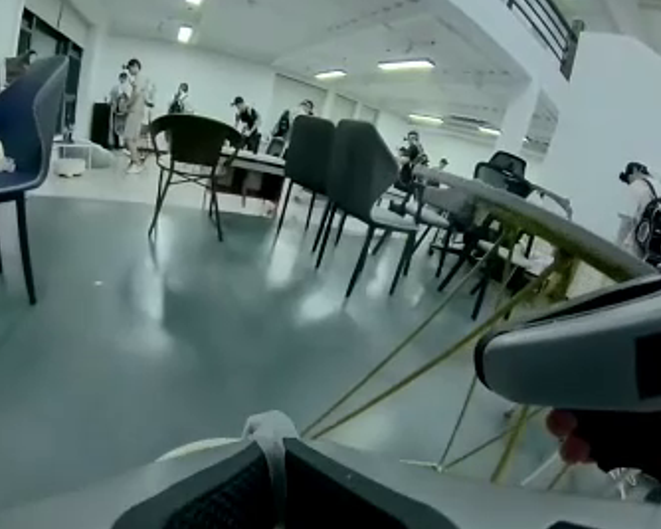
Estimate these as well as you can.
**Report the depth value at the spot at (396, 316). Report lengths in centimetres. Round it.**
It's 161 centimetres away.

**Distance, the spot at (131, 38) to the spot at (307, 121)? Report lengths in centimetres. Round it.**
Approximately 538 centimetres.

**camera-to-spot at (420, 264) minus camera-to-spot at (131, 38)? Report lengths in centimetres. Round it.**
I'd say -141 centimetres.

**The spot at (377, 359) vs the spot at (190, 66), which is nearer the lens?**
the spot at (377, 359)

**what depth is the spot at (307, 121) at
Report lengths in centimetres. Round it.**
177 centimetres.

